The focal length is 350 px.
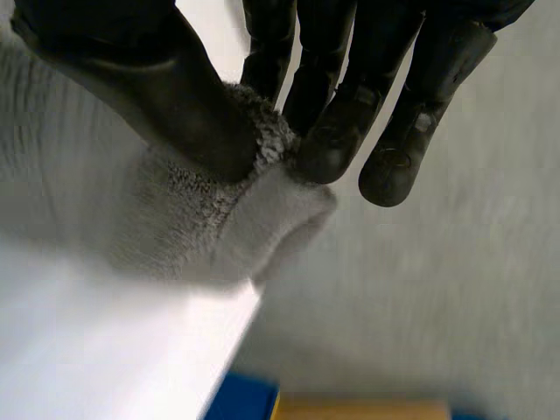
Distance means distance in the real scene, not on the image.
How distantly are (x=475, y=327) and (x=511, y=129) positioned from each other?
0.429 metres

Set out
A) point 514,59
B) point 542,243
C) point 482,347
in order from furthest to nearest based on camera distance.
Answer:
point 482,347 > point 542,243 > point 514,59

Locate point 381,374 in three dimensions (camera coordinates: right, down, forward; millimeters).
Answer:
(267, 427, 872)

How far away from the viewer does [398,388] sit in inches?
34.70

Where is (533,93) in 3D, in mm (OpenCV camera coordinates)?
(382, -170, 508)

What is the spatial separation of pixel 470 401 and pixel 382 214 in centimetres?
57.2

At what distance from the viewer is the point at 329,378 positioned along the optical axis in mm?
928

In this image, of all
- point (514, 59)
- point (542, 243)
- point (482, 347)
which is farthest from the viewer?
point (482, 347)

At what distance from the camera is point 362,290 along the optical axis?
0.758 metres

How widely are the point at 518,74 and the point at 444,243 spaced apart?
0.309 metres

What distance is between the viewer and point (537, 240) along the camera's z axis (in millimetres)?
608

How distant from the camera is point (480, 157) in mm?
569

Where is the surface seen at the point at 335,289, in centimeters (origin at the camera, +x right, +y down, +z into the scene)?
(13.0, 18.2, 76.5)

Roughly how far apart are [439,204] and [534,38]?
0.917 feet

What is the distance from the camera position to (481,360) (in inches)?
30.30

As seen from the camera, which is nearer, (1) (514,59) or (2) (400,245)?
(1) (514,59)

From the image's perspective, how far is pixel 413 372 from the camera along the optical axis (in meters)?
0.840

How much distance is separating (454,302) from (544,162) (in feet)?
1.059

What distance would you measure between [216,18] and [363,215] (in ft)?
1.392

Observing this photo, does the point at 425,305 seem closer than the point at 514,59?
No

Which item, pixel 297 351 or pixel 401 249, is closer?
pixel 401 249

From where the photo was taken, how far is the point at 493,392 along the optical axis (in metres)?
0.805

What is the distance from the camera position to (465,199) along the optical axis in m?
0.607
